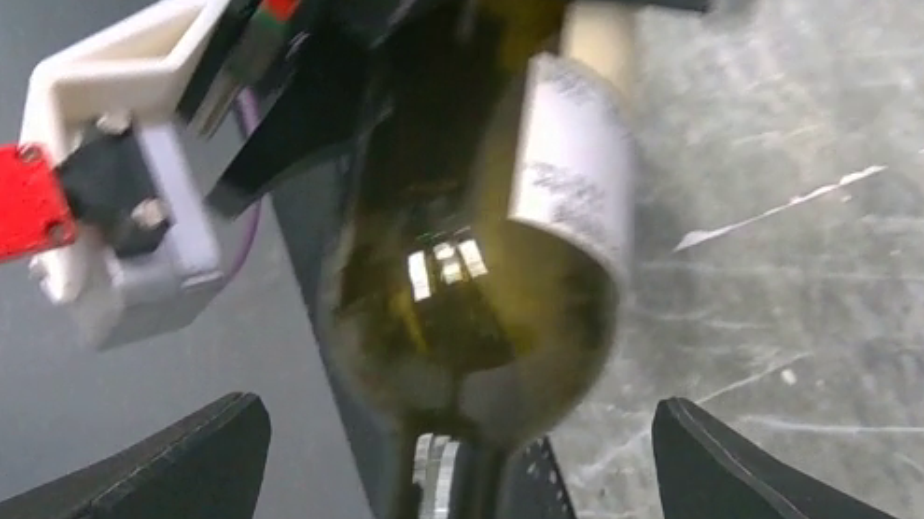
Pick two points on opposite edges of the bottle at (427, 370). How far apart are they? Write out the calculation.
True size ≈ 6.1 cm
Edge pixels: (328, 350), (576, 402)
Size in the image = sqrt((576 - 328)^2 + (402 - 350)^2) = 253 px
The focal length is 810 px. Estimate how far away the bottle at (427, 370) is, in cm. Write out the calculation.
Distance = focal length * true size / size in the image = 810 * 6.1 / 253 = 19.5 cm
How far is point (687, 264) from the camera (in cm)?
44.4
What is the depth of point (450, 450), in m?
0.181
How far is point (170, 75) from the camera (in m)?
0.163
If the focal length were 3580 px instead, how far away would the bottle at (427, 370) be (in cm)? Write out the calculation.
Distance = focal length * true size / size in the image = 3580 * 6.1 / 253 = 86.3 cm
